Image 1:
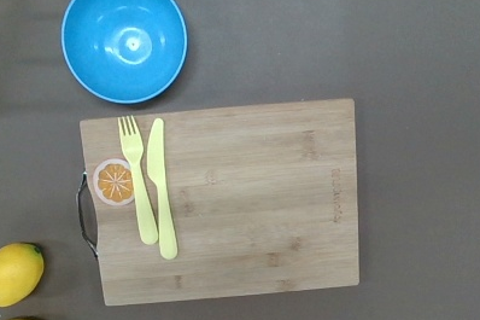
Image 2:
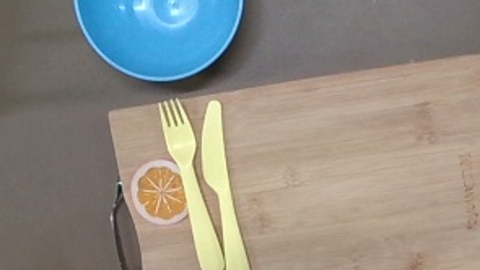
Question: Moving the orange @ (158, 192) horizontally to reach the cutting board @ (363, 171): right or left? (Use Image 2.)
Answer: right

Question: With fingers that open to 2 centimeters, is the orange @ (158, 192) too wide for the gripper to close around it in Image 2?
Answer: yep

